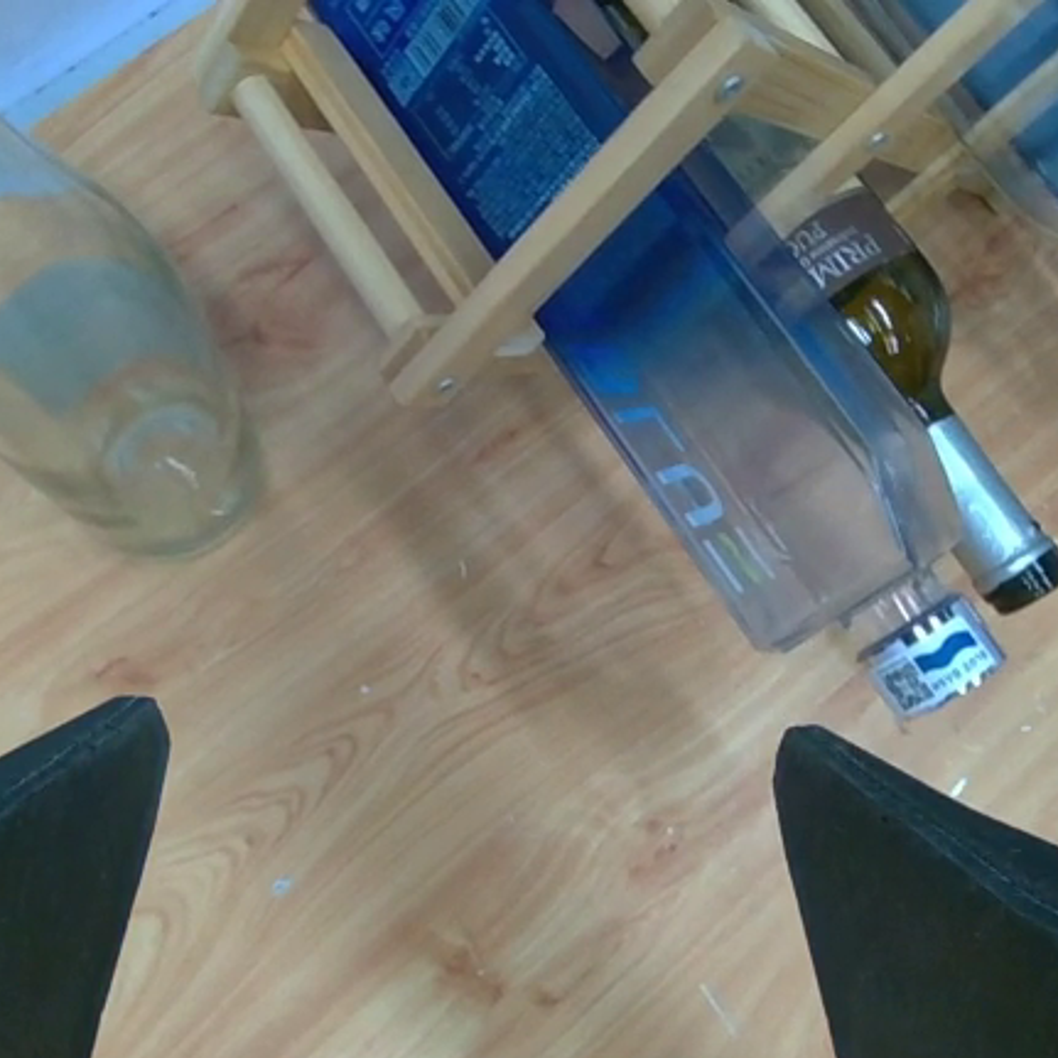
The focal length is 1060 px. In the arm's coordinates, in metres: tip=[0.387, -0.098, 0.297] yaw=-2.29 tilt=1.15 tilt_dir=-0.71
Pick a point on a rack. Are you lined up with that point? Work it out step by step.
Rack: at (774, 60)
Spot straight below the gripper: (488, 840)
Error right in the image: about 0.065 m
Error up in the image: about 0.158 m
Image right, in the arm's axes = (cos(yaw), sin(yaw)) = (cos(-2.29), sin(-2.29)) = (-0.659, -0.752)
Image up, in the arm's axes = (-sin(yaw), cos(yaw)) = (0.752, -0.659)
Move = error right * image right + error up * image up = 0.065 * (-0.659, -0.752) + 0.158 * (0.752, -0.659) = (0.076, -0.153) m
Target = tip + move = (0.387, -0.098) + (0.076, -0.153) = (0.463, -0.251) m
Length of the move = sqrt(0.076^2 + (-0.153)^2) = 0.171 m
Lined up (within 0.02 m)? 0.171 >= 0.02, so no
